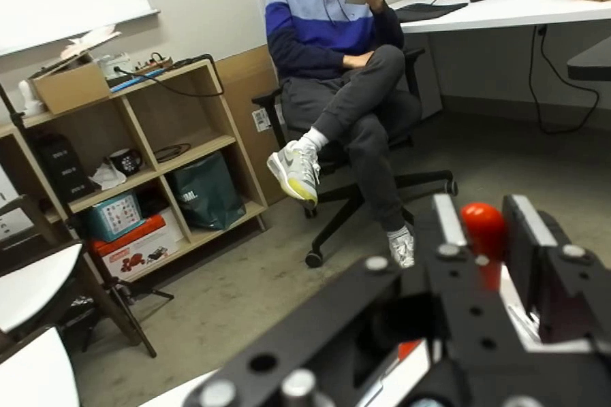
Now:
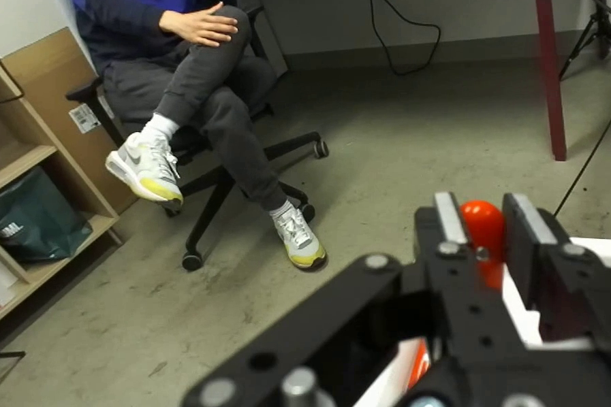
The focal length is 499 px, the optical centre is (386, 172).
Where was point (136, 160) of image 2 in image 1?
[289, 163]
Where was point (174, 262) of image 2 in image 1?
[300, 256]
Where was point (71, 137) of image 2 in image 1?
[248, 133]
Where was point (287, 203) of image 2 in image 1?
[404, 228]
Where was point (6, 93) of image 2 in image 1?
[212, 89]
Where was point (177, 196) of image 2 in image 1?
[312, 198]
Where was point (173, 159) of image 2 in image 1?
[317, 167]
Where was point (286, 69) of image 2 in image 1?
[440, 108]
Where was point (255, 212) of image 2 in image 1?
[376, 230]
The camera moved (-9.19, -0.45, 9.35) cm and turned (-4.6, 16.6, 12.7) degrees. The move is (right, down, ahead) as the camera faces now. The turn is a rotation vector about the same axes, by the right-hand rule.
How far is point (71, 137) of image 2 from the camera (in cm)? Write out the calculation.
In image 1: (248, 133)
Lens distortion: small
Corrected for the turn = (248, 133) rotated by (4.6, -16.6, -12.7) degrees = (62, 138)
Disparity in x = 62 - 71 = -9 px, too small to triangulate
Depth by eye ≈ 197.3 cm
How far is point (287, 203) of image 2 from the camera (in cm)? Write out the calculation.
In image 1: (404, 228)
Lens distortion: small
Corrected for the turn = (404, 228) rotated by (4.6, -16.6, -12.7) degrees = (266, 200)
Disparity in x = 266 - 287 = -21 px
Pixels from centre = 266 - 386 = -120 px
Depth = (focal length · move right - pixels from centre · move ahead) / disparity = (499 · (-9.19) - (-120) · 9.35) / (-21) = (-4585.81 - (-1122)) / (-21) = -3463.81 / (-21) = 164.9 cm
